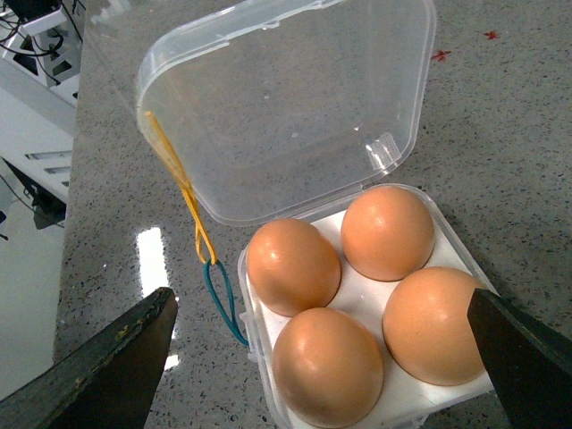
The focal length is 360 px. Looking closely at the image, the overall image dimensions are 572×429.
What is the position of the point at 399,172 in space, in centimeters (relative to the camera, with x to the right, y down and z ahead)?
(7.4, -3.0, 23.3)

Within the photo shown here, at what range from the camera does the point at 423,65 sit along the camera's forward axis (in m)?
0.128

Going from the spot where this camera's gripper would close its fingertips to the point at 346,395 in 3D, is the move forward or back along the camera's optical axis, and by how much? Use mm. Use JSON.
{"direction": "forward", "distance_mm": 18}

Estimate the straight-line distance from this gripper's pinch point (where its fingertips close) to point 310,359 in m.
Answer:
0.033

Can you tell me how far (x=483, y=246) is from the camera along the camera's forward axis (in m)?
0.191

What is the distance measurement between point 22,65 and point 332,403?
122.0cm

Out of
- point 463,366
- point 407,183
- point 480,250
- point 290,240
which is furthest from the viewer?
point 407,183

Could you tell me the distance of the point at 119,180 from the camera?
30.1 cm

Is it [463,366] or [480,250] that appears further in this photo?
[480,250]

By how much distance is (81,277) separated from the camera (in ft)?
0.816

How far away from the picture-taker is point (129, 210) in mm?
277

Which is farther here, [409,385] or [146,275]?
[146,275]

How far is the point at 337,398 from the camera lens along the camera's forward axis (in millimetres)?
118

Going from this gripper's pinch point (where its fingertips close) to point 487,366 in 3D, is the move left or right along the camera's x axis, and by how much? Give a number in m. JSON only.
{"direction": "right", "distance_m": 0.044}

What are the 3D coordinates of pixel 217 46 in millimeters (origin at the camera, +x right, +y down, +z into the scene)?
(-20, -50, 102)

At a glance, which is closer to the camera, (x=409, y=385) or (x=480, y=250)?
(x=409, y=385)

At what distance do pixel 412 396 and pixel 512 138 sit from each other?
0.590ft

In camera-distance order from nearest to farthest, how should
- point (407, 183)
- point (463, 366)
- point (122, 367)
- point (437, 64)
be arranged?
point (122, 367), point (463, 366), point (407, 183), point (437, 64)

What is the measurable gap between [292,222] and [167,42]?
0.085 m

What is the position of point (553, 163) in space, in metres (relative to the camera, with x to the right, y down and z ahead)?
(0.158, -0.033, 0.209)

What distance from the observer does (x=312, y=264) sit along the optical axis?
15.0 centimetres

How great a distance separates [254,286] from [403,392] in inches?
2.87

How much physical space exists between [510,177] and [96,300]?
0.893ft

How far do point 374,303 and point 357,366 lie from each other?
0.040 m

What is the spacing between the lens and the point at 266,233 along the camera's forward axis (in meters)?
0.154

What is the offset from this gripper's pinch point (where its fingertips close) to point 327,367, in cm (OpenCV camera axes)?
(0.6, 2.8, 1.9)

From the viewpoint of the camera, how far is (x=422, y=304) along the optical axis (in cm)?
12.6
